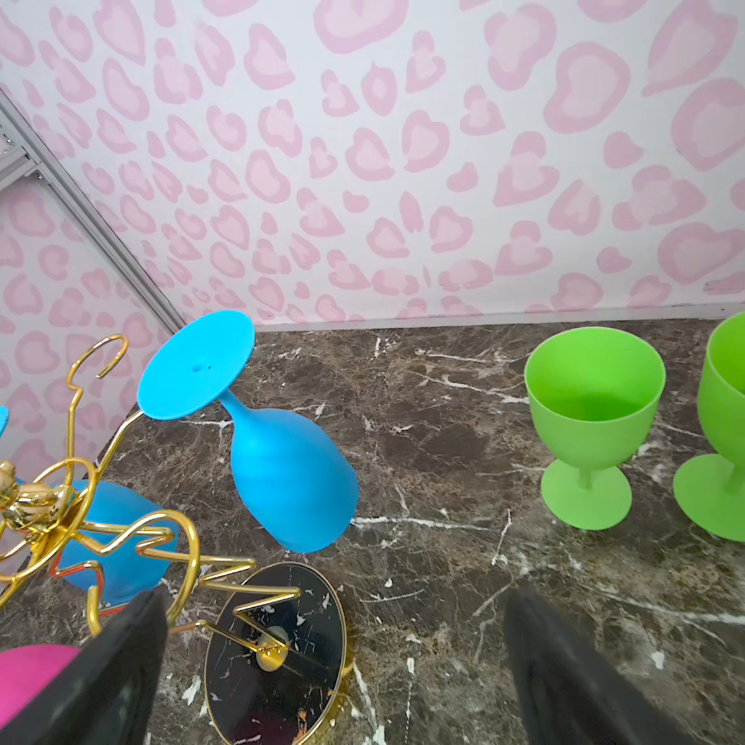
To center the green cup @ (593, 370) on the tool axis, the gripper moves 21.1 cm to the right and 5.9 cm down.
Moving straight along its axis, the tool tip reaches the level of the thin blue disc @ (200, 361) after 15.6 cm.
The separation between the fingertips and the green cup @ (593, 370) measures 32.0 cm.
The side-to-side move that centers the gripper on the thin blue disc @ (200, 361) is 7.2 cm to the left.
